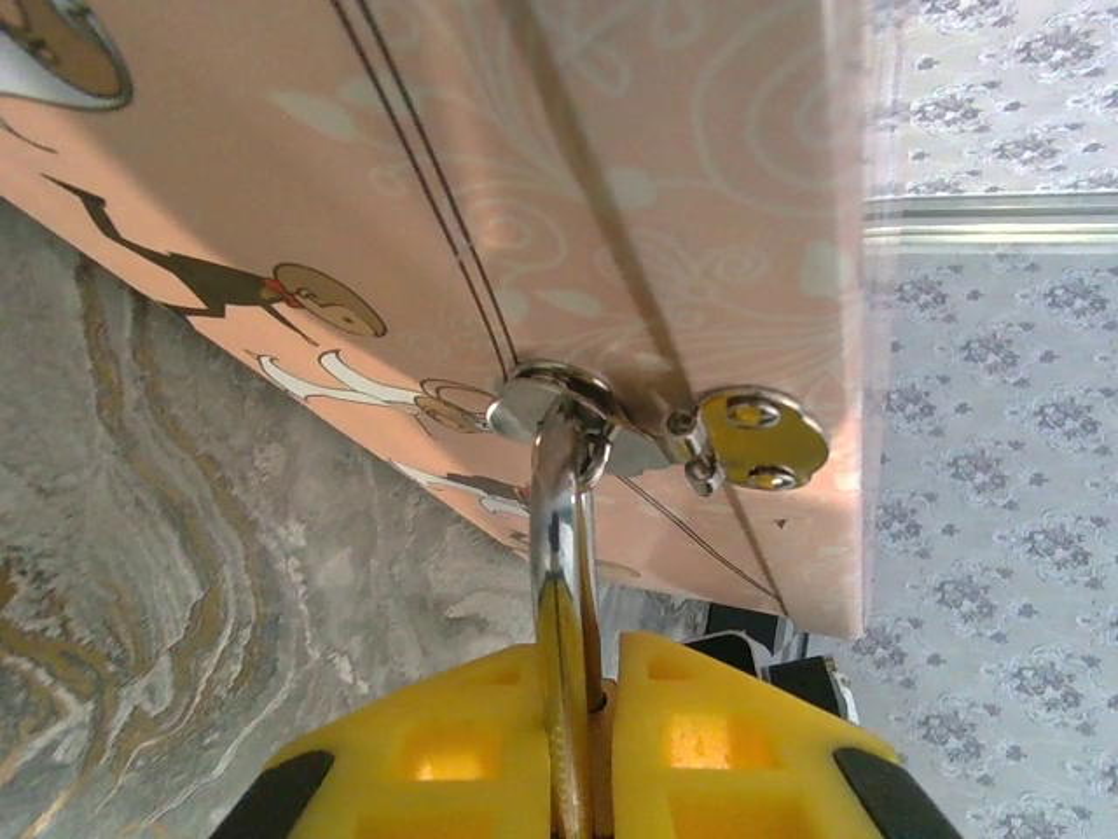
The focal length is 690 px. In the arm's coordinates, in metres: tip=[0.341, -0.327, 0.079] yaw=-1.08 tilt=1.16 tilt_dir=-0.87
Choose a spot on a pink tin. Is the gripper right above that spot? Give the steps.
Pink tin: pixel (664, 193)
Where the gripper would land: (260, 591)
Error right in the picture ≈ -0.029 m (measured parallel to the ground, though from here the point appears right of the landing spot)
Error up in the picture ≈ 0.060 m
Picture right, in the arm's axes = (cos(yaw), sin(yaw)) = (cos(-1.08), sin(-1.08)) = (0.471, -0.882)
Picture up, in the arm's axes = (-sin(yaw), cos(yaw)) = (0.882, 0.471)
Move = error right × picture right + error up × picture up = -0.029 × (0.471, -0.882) + 0.060 × (0.882, 0.471) = (0.039, 0.054) m
New position = tip + move = (0.341, -0.327) + (0.039, 0.054) = (0.380, -0.273) m
Length of the move = √(0.039² + 0.054²) = 0.067 m
Lined up (within 0.02 m)? 0.067 ≥ 0.02, so no
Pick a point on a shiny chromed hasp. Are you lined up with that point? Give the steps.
Shiny chromed hasp: pixel (759, 439)
Where the gripper would land: (260, 591)
Error right in the picture ≈ -0.008 m (measured parallel to the ground, though from here the point appears right of the landing spot)
Error up in the picture ≈ 0.038 m
Picture right, in the arm's axes = (cos(yaw), sin(yaw)) = (cos(-1.08), sin(-1.08)) = (0.471, -0.882)
Picture up, in the arm's axes = (-sin(yaw), cos(yaw)) = (0.882, 0.471)
Move = error right × picture right + error up × picture up = -0.008 × (0.471, -0.882) + 0.038 × (0.882, 0.471) = (0.030, 0.025) m
New position = tip + move = (0.341, -0.327) + (0.030, 0.025) = (0.371, -0.302) m
Length of the move = √(0.030² + 0.025²) = 0.039 m
Lined up (within 0.02 m)? 0.039 ≥ 0.02, so no
